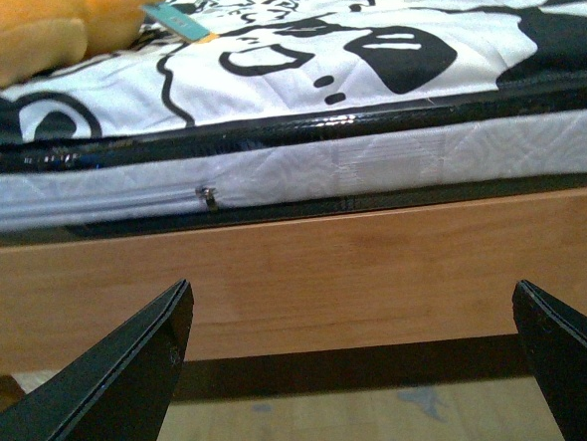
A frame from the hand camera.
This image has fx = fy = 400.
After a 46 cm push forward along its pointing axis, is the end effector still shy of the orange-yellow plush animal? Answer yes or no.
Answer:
no
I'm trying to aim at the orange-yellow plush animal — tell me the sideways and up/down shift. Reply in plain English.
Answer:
23.0 cm left and 4.4 cm up to line up with the orange-yellow plush animal.
